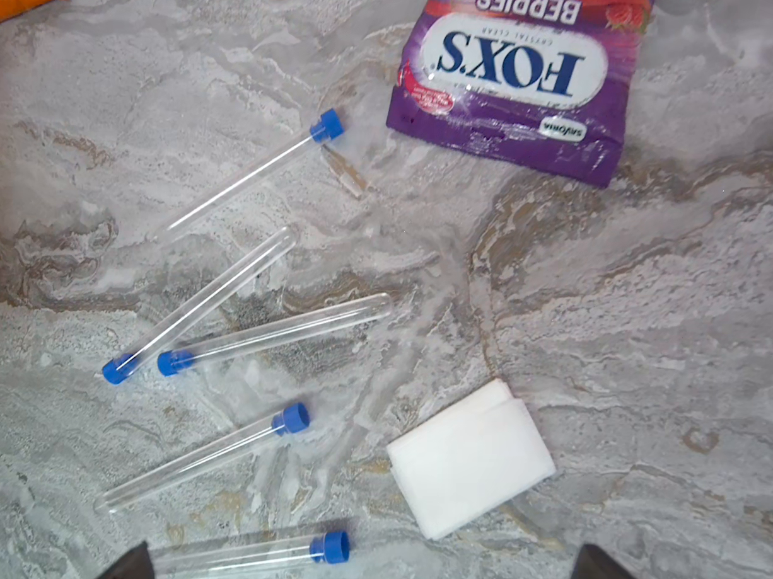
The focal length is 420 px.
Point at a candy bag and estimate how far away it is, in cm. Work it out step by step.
Location: (522, 43)
Opposite edges: (417, 21), (632, 72)
Span in pixels = √((632 - 417)² + (72 - 21)²) = 221 px
Physical span ≈ 11.9 cm
Distance from the camera = focal length · physical span / span in pixels = 420 · 11.9 / 221 = 22.6 cm
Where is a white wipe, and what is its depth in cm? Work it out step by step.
Location: (471, 455)
Opposite edges: (404, 495), (532, 422)
Span in pixels = √((532 - 404)² + (495 - 422)²) = 147 px
Physical span ≈ 7.8 cm
Distance from the camera = focal length · physical span / span in pixels = 420 · 7.8 / 147 = 22.3 cm
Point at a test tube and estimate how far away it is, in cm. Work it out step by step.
Location: (202, 303)
Opposite edges: (106, 380), (294, 232)
Span in pixels = √((294 - 106)² + (380 - 232)²) = 239 px
Physical span ≈ 16.1 cm
Distance from the camera = focal length · physical span / span in pixels = 420 · 16.1 / 239 = 28.3 cm
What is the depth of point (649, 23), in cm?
24.3
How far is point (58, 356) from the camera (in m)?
0.324
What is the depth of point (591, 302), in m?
0.232
